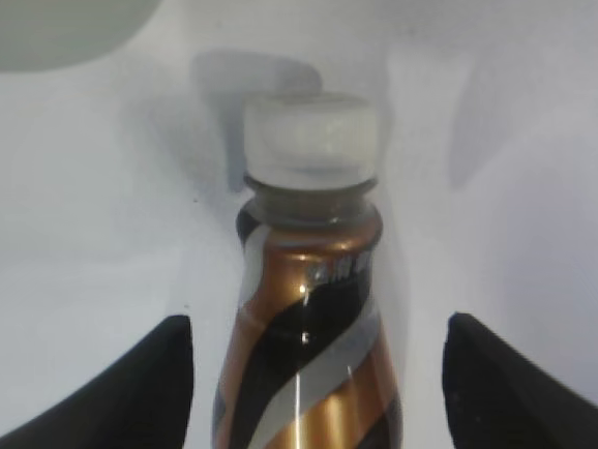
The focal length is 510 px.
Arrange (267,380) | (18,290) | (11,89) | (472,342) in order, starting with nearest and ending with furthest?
(472,342) < (267,380) < (11,89) < (18,290)

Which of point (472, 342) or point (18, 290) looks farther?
point (18, 290)

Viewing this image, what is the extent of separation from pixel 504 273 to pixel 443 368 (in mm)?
63

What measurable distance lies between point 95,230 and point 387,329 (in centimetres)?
10.2

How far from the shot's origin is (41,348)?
0.595 feet

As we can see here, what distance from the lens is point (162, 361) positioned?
99mm

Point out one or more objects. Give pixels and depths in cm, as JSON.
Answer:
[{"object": "coffee", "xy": [308, 378], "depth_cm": 12.0}]

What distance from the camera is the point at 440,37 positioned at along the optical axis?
0.451 ft

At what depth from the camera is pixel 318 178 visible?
0.368 ft

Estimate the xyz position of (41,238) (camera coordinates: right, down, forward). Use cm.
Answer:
(-8.1, 0.4, 16.4)

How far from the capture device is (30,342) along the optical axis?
0.181 metres

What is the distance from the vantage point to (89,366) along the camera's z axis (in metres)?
0.185

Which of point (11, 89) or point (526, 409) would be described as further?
point (11, 89)

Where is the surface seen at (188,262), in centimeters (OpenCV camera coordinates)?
(-3.6, 1.2, 16.7)

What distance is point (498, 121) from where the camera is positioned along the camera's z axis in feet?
0.481

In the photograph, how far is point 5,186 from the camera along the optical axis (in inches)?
6.19

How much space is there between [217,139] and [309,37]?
39 millimetres

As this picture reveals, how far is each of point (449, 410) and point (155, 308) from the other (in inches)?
4.04
